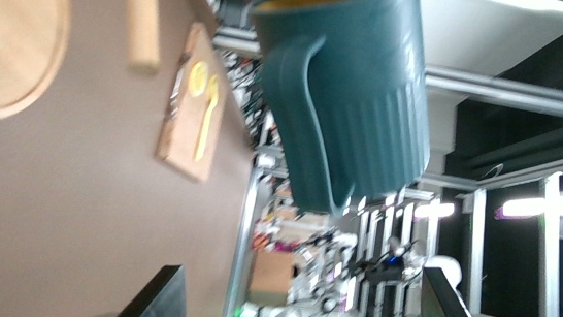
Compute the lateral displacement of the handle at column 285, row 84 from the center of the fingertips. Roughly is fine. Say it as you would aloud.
Left by eight millimetres.
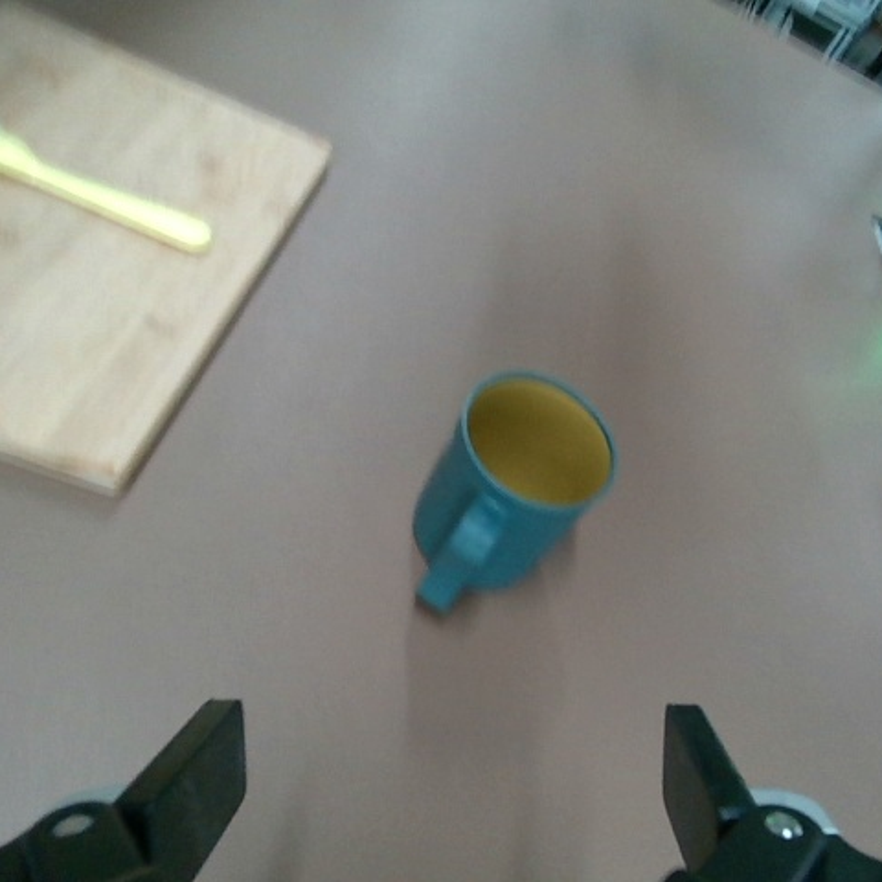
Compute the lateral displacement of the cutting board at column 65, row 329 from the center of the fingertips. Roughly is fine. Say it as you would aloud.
Left by two hundred nineteen millimetres.
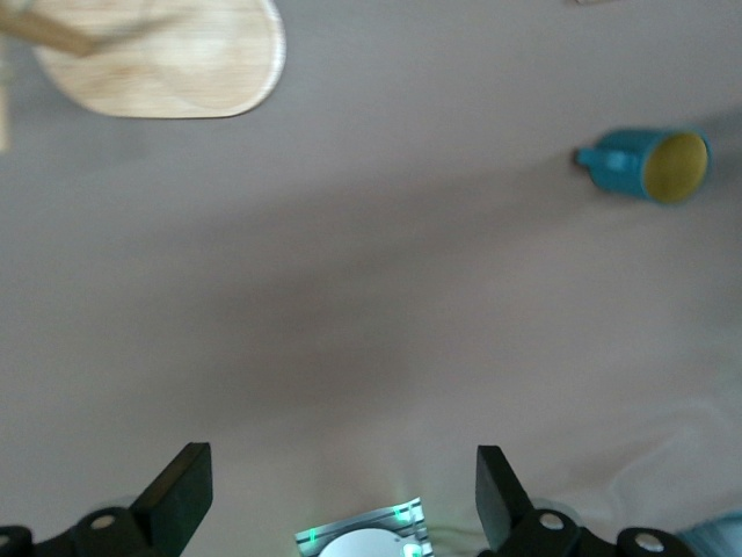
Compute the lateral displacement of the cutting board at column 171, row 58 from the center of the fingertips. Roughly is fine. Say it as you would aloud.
Left by one hundred eighty-four millimetres.
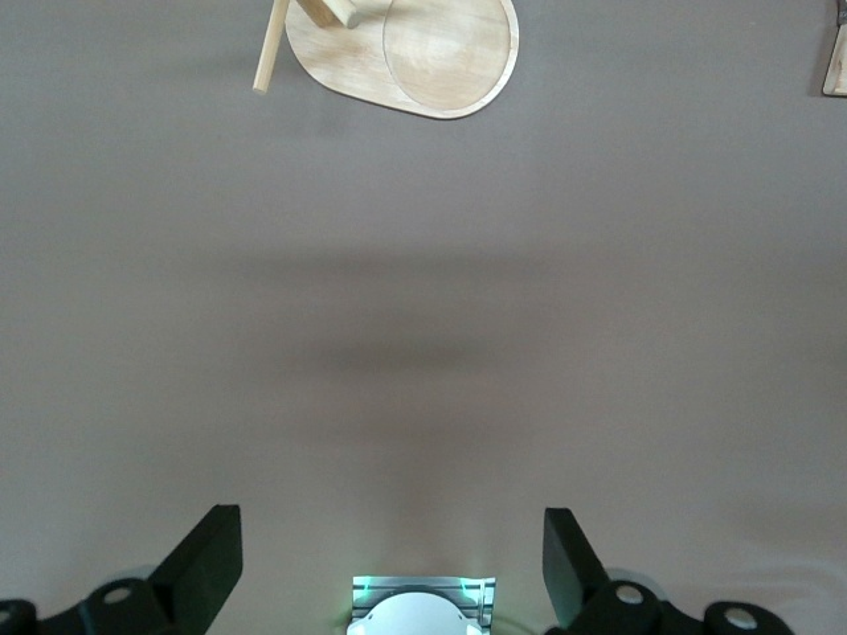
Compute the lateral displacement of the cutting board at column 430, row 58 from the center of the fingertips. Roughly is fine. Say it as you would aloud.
Right by thirteen millimetres.
